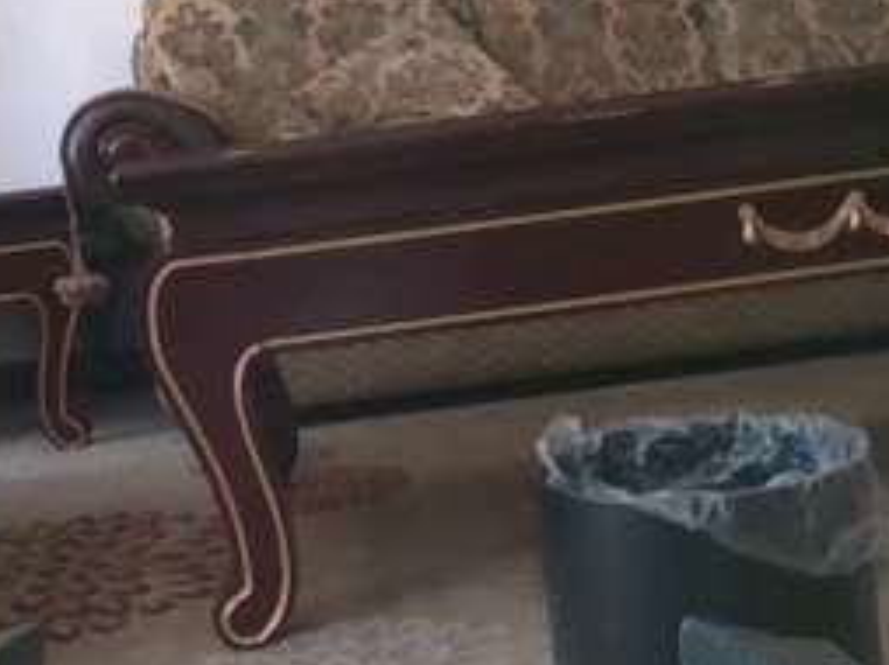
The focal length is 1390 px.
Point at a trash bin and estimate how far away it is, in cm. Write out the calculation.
Pixel: (729, 516)
Opposite edges: (547, 591), (872, 584)
Apparent size = sqrt((872 - 547)^2 + (591 - 584)^2) = 325 px
Real size ≈ 19.8 cm
Distance = focal length * real size / apparent size = 1390 * 19.8 / 325 = 84.7 cm
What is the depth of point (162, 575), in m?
1.753
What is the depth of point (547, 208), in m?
1.389
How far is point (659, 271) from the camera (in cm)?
140.3
